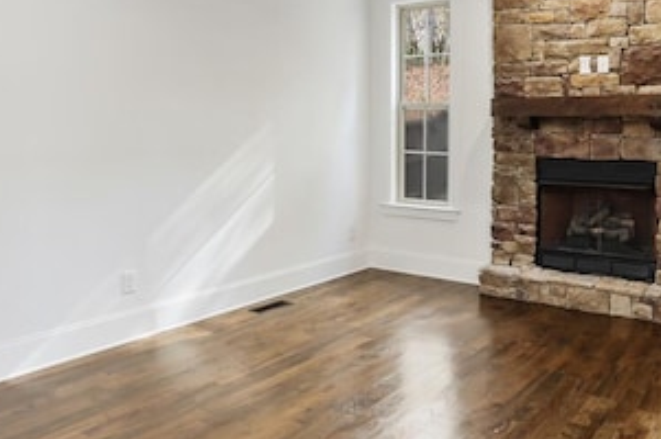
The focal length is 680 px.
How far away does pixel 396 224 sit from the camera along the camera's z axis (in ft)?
19.7

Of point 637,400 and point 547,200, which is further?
point 547,200

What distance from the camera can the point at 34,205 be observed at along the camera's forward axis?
3.80 metres

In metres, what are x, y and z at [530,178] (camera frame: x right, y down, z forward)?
(1.56, -0.32, 5.16)

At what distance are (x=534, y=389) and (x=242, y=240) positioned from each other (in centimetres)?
242

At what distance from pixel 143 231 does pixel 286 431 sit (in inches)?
72.5

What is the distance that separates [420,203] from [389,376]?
2524mm

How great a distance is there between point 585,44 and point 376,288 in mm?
2463

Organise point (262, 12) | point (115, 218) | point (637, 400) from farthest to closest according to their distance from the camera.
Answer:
point (262, 12) → point (115, 218) → point (637, 400)

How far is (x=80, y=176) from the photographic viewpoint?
400 cm

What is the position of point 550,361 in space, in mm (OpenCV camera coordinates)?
(1228, 774, 3785)

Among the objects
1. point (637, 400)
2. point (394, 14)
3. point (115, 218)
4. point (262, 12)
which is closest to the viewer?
point (637, 400)

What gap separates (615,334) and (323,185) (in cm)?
257

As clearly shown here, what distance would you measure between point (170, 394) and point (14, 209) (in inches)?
50.0

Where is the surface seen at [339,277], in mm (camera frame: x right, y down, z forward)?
(94, 471, 5850)

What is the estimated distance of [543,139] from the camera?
5.04 m

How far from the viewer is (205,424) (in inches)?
125

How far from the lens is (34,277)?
3.85m

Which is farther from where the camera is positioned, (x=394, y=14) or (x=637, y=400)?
(x=394, y=14)

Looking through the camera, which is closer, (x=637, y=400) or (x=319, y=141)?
(x=637, y=400)

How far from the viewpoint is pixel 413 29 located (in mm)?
5844

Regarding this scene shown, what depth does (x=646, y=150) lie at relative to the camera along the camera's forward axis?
455 cm

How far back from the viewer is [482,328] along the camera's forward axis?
4.40 m
